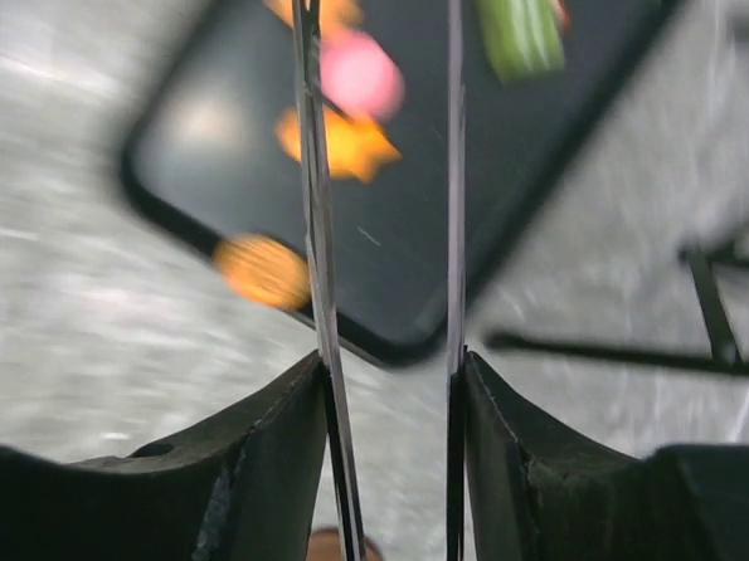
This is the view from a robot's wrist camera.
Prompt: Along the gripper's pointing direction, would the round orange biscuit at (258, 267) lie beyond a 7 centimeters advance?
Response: yes

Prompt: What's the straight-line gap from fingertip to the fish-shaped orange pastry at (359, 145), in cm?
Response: 19.7 centimeters

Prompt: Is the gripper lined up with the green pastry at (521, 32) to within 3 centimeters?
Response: no

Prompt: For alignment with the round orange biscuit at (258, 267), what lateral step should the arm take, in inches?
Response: left by 3.5 inches

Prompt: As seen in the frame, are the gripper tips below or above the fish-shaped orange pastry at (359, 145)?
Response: below

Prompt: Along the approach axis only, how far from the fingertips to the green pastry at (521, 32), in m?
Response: 0.233 meters

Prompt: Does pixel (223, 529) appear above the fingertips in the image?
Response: no

